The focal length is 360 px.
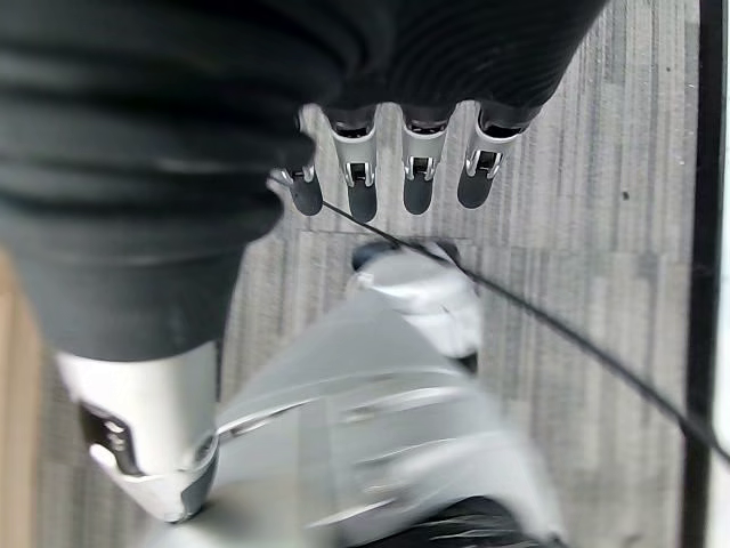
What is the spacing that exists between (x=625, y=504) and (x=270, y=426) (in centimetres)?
68.1

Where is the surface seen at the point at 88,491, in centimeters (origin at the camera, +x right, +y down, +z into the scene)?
(-49.3, 37.8, 68.1)

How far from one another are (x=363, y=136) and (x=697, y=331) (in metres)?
0.69

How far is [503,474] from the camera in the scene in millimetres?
171

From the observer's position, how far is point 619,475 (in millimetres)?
571

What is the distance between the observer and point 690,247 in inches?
22.14

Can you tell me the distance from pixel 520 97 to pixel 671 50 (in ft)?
2.50

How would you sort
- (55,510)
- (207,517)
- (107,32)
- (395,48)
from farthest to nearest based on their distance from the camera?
(55,510) → (207,517) → (395,48) → (107,32)

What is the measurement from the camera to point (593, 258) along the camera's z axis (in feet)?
1.90

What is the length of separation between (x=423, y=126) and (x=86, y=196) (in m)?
0.11

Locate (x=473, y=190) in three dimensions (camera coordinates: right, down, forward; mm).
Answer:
(60, -48, 171)

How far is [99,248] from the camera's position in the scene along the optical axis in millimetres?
54

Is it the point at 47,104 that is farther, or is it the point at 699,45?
the point at 699,45

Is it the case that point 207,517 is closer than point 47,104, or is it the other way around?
point 47,104

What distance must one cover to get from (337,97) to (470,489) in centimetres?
16.2

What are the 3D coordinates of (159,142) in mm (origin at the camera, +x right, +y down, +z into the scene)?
(-24, -19, 46)

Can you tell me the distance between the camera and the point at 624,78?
22.75 inches

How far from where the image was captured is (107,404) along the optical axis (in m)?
0.07

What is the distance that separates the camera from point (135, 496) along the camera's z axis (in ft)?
0.29

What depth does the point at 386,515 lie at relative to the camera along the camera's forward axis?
139 mm

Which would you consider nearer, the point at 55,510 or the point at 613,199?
the point at 613,199

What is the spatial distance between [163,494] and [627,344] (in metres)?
0.69

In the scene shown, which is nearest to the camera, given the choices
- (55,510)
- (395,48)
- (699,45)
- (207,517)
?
(395,48)
